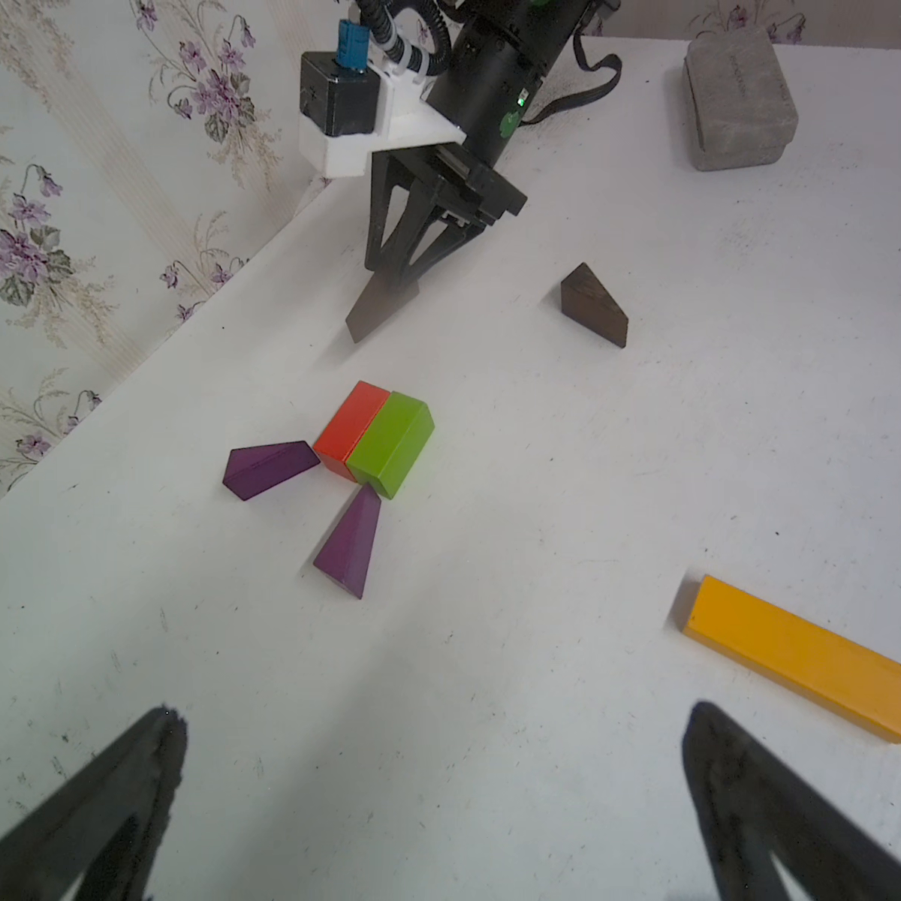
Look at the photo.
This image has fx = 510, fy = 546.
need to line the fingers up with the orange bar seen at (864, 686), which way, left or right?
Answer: right
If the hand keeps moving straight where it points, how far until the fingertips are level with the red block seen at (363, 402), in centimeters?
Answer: 26.8 centimeters in the pointing direction.
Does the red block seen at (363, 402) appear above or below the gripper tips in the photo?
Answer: The red block seen at (363, 402) appears above the gripper tips in the photo.
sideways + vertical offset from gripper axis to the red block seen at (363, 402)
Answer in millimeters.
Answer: Move the gripper 48 millimeters to the left and 49 millimeters down.
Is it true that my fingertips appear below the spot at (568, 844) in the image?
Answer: No.
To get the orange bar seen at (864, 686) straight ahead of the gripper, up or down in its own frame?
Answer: It's down in the gripper's frame.
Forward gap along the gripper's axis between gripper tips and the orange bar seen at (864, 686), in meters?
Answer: Looks like 0.092 meters.
